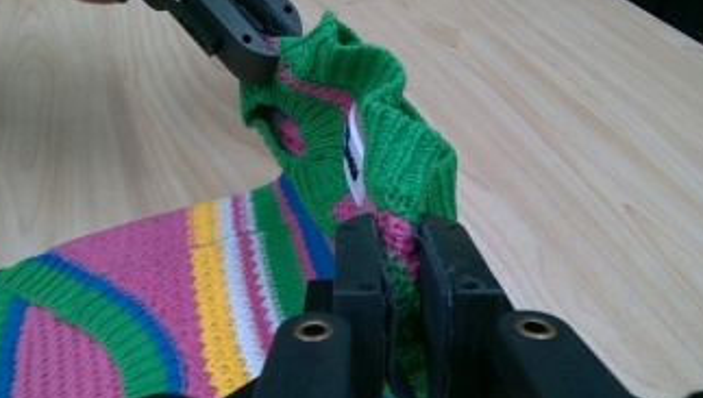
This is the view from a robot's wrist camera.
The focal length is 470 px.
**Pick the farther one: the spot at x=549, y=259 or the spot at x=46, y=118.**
The spot at x=46, y=118

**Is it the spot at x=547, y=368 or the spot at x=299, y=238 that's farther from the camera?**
The spot at x=299, y=238

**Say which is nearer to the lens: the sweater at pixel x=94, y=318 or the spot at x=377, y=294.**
The spot at x=377, y=294

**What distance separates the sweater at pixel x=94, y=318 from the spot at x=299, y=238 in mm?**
95 millimetres

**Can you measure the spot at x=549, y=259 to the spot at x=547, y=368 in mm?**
186 millimetres

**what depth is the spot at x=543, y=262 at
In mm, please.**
228 millimetres

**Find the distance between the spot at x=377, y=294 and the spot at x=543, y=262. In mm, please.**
179 millimetres

